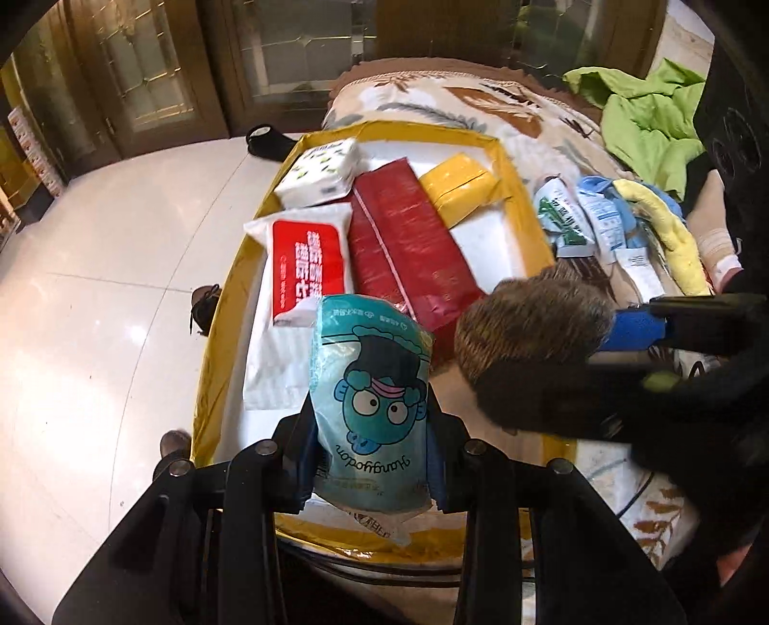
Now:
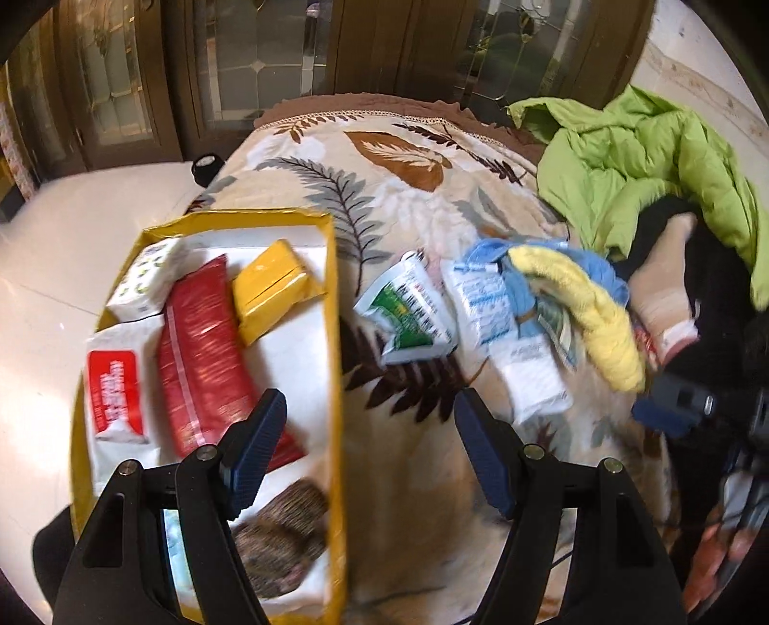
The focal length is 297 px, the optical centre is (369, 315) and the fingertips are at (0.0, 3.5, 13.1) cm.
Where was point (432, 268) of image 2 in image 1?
[568, 189]
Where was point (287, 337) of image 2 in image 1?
[470, 234]
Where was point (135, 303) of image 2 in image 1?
[322, 183]
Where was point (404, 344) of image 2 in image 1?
[571, 242]
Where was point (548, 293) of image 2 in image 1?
[644, 216]
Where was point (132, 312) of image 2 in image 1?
[310, 197]
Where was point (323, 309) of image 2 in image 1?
[505, 211]
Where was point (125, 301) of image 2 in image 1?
[306, 182]
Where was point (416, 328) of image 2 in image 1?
[573, 231]
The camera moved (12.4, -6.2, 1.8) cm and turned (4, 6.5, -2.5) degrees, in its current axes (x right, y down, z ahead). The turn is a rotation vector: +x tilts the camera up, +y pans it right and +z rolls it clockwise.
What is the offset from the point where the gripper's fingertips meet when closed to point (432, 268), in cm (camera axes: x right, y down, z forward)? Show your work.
Same point in image 1: (568, 189)
Lens distortion: too large to triangulate
Estimated depth ≈ 23.6 cm
Right of the camera ≈ 5.1 cm
Down from the camera ≈ -3.9 cm
From the fingertips = (right, down, depth) − fingertips = (5.1, -3.9, 23.6) − (0.0, 3.5, 13.1) = (5.1, -7.4, 10.5) cm
Would closing now pinch that exact spot? no
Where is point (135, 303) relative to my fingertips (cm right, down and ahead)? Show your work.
Same point in image 1: (322, 183)
Lens distortion: too large to triangulate
Estimated depth ≈ 16.4 cm
Right of the camera ≈ -16.8 cm
Down from the camera ≈ -0.9 cm
From the fingertips = (right, down, depth) − fingertips = (-16.8, -0.9, 16.4) − (0.0, 3.5, 13.1) = (-16.8, -4.4, 3.3) cm
Would closing now pinch that exact spot? no
